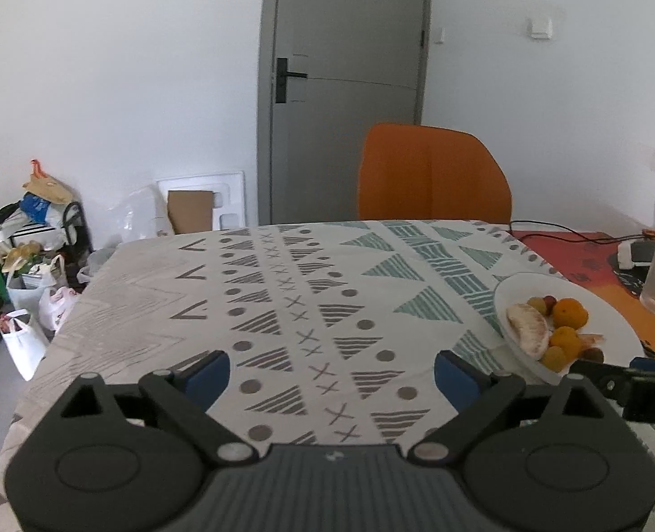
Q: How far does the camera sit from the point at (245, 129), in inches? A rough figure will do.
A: 61 inches
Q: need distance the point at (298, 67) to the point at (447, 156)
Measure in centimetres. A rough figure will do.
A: 101 centimetres
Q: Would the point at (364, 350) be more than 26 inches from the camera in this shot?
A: no
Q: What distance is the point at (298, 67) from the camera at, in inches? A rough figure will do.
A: 57 inches
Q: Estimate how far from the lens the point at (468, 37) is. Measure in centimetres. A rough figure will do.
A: 118 centimetres
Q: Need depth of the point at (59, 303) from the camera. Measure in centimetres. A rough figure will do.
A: 110 centimetres
